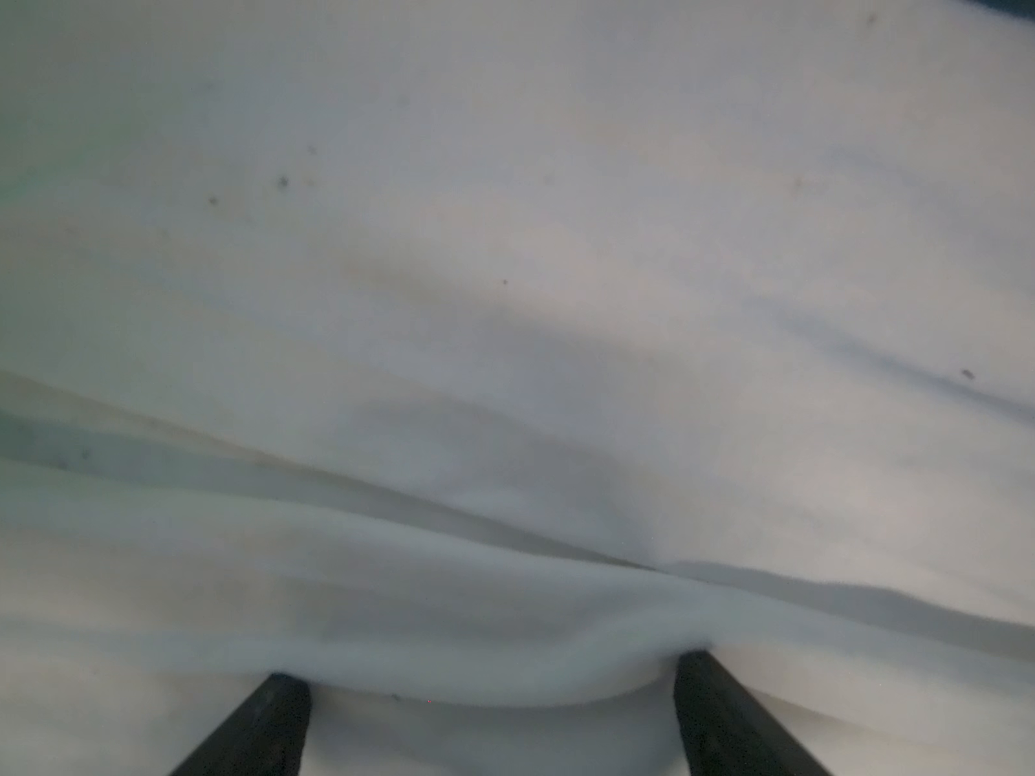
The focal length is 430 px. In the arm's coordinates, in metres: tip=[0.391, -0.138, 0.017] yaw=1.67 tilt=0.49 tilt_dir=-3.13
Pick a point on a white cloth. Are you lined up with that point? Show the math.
White cloth: at (456, 357)
Spot straight below the gripper: (478, 650)
Gap right in the image ≈ -0.005 m
Gap up in the image ≈ 0.061 m
Image right, in the arm's axes = (cos(yaw), sin(yaw)) = (cos(1.67), sin(1.67)) = (-0.099, 0.995)
Image up, in the arm's axes = (-sin(yaw), cos(yaw)) = (-0.995, -0.099)
Move = gap right × image right + gap up × image up = -0.005 × (-0.099, 0.995) + 0.061 × (-0.995, -0.099) = (-0.060, -0.011) m
New position = tip + move = (0.391, -0.138) + (-0.060, -0.011) = (0.331, -0.149) m
Distance to move = √((-0.060)² + (-0.011)²) = 0.061 m
Lined up (within 0.02 m)? 0.061 ≥ 0.02, so no
